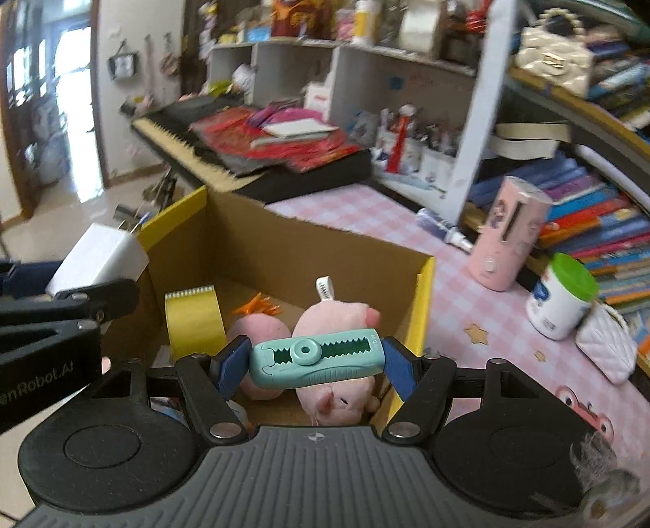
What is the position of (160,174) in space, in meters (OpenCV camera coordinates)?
(-1.311, -0.809, 2.269)

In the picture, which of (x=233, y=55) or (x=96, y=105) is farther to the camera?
(x=96, y=105)

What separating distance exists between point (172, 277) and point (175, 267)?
0.011 metres

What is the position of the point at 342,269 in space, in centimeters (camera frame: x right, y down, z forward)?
(2.6, 0.0, 28.1)

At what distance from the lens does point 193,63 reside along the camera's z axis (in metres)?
1.713

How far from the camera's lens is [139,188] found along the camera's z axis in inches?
81.20

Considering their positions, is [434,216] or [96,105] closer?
[434,216]

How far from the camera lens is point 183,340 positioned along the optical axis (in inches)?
8.05

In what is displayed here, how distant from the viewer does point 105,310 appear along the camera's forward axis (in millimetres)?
112

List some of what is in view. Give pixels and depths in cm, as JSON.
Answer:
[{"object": "yellow box", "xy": [422, 293], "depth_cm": 22.0}, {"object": "teal clip", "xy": [317, 361], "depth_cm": 13.2}]

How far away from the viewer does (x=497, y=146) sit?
42.9 centimetres

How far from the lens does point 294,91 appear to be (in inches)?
40.09

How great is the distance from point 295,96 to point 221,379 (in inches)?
46.00

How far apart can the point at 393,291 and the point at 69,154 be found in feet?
10.846

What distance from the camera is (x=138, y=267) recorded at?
0.486ft

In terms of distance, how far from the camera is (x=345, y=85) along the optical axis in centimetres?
69.8

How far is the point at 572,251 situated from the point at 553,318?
190 millimetres

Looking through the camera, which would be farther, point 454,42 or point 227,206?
point 454,42
